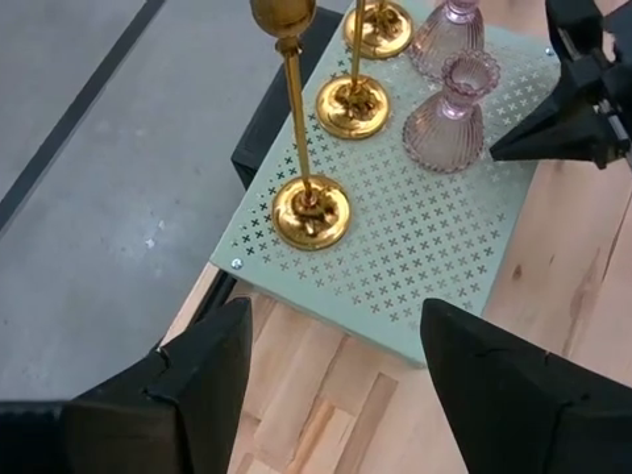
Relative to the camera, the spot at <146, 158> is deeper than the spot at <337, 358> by 101.2 cm.
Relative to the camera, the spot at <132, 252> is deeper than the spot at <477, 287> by 102.9 cm.
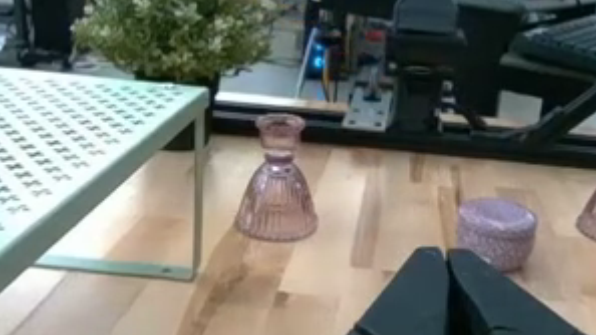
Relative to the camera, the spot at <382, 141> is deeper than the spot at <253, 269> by 23.7 cm.
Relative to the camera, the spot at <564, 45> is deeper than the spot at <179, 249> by 40.1 cm.
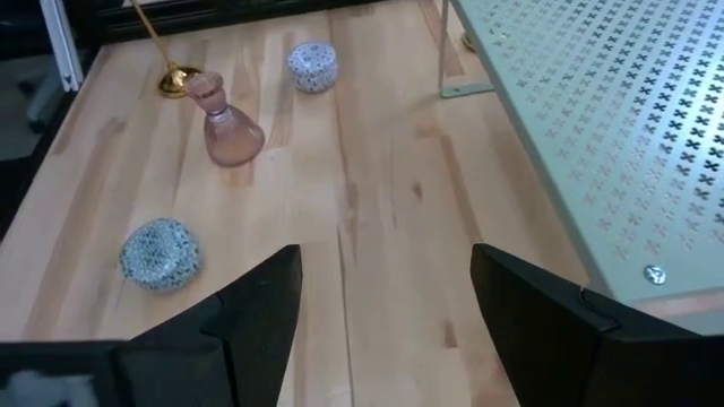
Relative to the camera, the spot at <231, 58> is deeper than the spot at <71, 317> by 20.3 cm.
